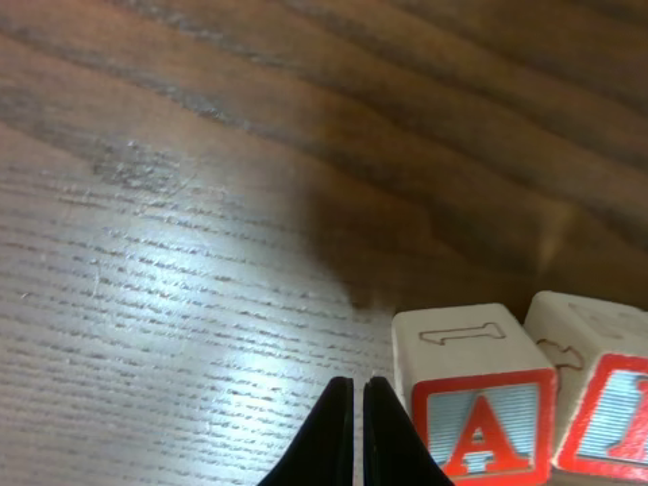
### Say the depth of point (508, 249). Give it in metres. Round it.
0.11 metres.

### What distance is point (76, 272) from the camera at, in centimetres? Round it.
11 centimetres.

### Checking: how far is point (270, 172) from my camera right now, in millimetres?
103 millimetres.

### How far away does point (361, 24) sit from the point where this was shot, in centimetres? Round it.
9 centimetres.

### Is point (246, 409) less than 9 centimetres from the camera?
No.

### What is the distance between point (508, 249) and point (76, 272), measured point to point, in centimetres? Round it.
11 centimetres.

